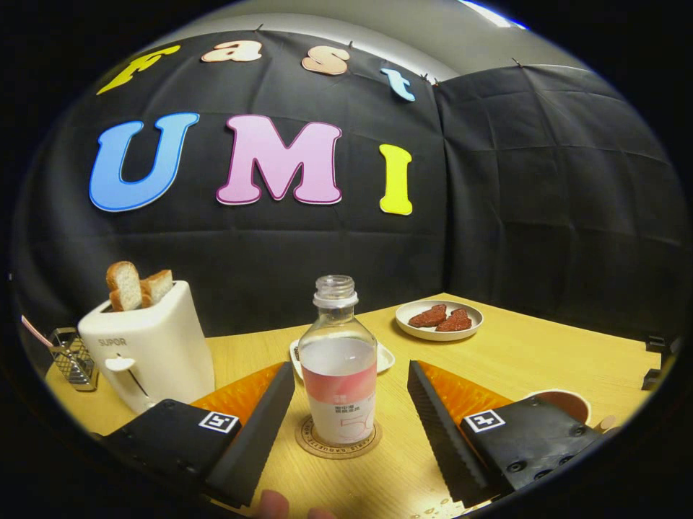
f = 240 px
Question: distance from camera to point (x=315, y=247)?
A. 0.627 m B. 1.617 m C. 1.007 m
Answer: A.

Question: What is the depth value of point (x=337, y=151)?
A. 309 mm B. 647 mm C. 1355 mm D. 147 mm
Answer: B.

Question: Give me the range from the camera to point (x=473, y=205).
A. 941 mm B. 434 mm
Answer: A.

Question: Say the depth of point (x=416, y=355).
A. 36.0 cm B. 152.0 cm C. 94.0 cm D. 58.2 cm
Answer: A.

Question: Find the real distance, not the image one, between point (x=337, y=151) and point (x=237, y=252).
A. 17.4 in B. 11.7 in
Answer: A.

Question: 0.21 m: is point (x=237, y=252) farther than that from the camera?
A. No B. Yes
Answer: B.

